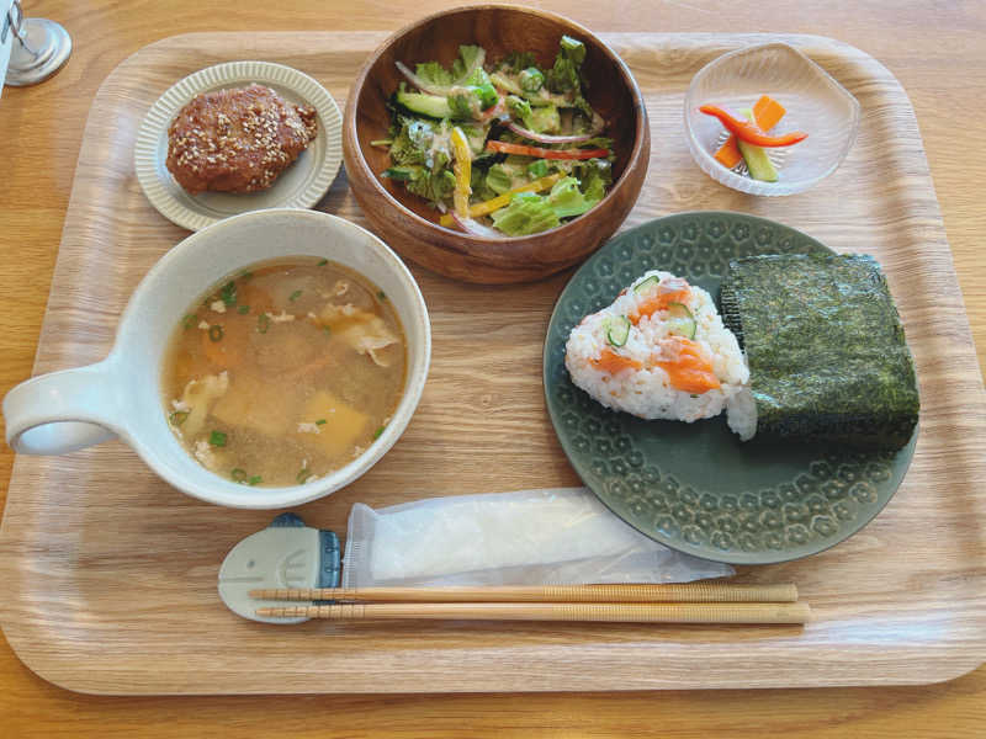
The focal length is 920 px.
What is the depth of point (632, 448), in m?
0.39
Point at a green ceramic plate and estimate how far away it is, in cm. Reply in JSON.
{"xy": [704, 456], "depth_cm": 38.5}
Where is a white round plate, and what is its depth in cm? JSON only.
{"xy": [227, 205], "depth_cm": 43.0}
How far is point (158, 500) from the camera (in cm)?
38.9
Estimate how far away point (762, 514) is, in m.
0.37
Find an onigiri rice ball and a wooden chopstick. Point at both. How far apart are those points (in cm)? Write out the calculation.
Onigiri rice ball: pixel (661, 354), depth ≈ 38.1 cm
Wooden chopstick: pixel (557, 611), depth ≈ 36.4 cm
Offset in the image plane ≈ 11.1 cm
Depth offset = 38.1 − 36.4 = 1.7 cm
Straight-line distance = √(offset in the image plane² + depth offset²) = √(11.1² + 1.7²) = 11.2 cm
